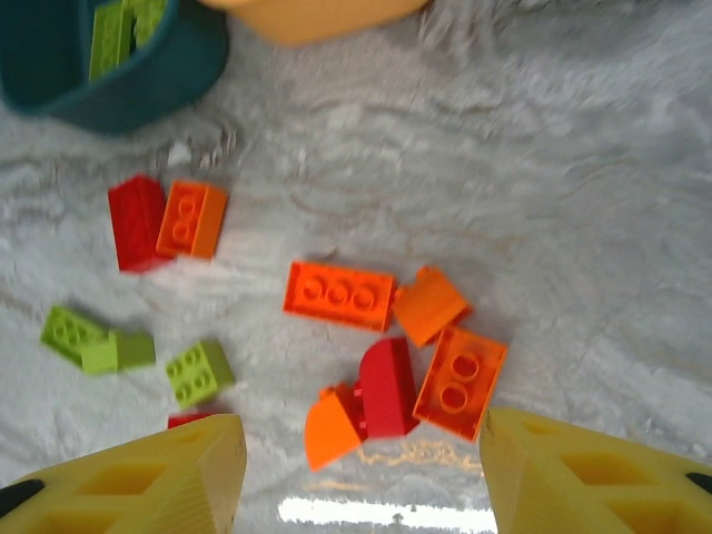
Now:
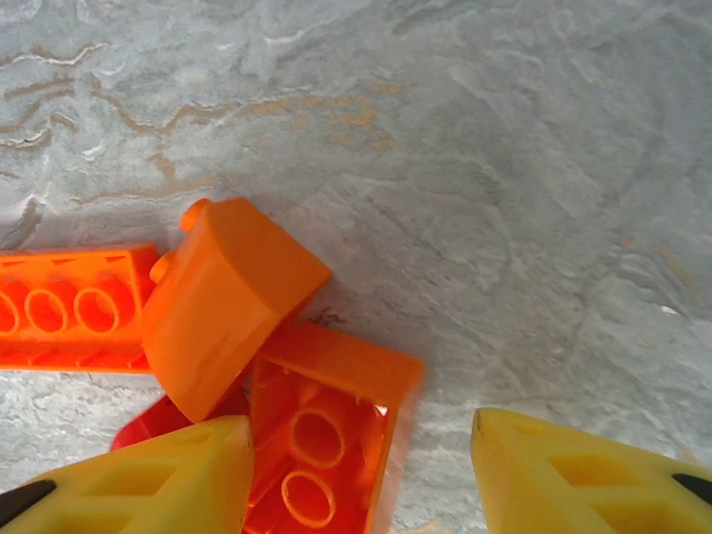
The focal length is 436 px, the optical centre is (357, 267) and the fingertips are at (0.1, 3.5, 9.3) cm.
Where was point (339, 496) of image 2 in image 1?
[470, 396]
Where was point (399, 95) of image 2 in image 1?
[521, 242]
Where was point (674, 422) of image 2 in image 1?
[625, 413]
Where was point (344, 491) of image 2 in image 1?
[472, 395]
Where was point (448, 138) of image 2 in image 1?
[538, 262]
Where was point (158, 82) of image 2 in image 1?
[417, 215]
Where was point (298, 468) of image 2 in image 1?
[451, 383]
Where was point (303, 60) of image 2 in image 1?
[484, 221]
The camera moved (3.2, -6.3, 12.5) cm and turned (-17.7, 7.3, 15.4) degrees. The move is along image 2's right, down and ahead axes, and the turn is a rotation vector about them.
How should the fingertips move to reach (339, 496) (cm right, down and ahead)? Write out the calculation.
In image 1: (470, 396)
Lens distortion: small
Without the rotation = (470, 396) rotated by (17.7, -7.3, -15.4) degrees = (421, 233)
Parallax in y = 233 − 496 = -263 px
Pixels from centre = 233 − 267 = -34 px
Depth = (focal length × move down − pixels from centre × move ahead) ÷ parallax = (436 × (-6.3) − (-34) × 12.5) ÷ (-263) = (-2746.8 − (-425)) ÷ (-263) = -2321.8 ÷ (-263) = 8.8 cm
Right of the camera = (x − centre x) × depth ÷ focal length = (339 − 357) × 8.8 ÷ 436 = -0.4 cm
Down from the camera = (y − centre y) × depth ÷ focal length = (496 − 267) × 8.8 ÷ 436 = 4.6 cm
From the fingertips = (right, down, depth) − fingertips = (-0.4, 4.6, 8.8) − (0.1, 3.5, 9.3) = (-0.5, 1.1, -0.5) cm
Would closing now pinch that exact spot? yes
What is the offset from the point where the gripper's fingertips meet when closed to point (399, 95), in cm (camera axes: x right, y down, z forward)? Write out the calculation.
In image 1: (521, 242)
Lens distortion: small
Without the rotation = (521, 242) rotated by (17.7, -7.3, -15.4) degrees = (440, 66)
Parallax in x = 440 − 399 = 41 px
Pixels from centre = 440 − 357 = 83 px
Depth = (focal length × move right − pixels from centre × move ahead) ÷ parallax = (436 × 3.2 − 83 × 12.5) ÷ 41 = (1395.2 − 1037.5) ÷ 41 = 357.7 ÷ 41 = 8.7 cm
Right of the camera = (x − centre x) × depth ÷ focal length = (399 − 357) × 8.7 ÷ 436 = 0.8 cm
Down from the camera = (y − centre y) × depth ÷ focal length = (95 − 267) × 8.7 ÷ 436 = -3.4 cm
From the fingertips = (right, down, depth) − fingertips = (0.8, -3.4, 8.7) − (0.1, 3.5, 9.3) = (0.7, -6.9, -0.6) cm
Would closing now pinch that exact spot? no
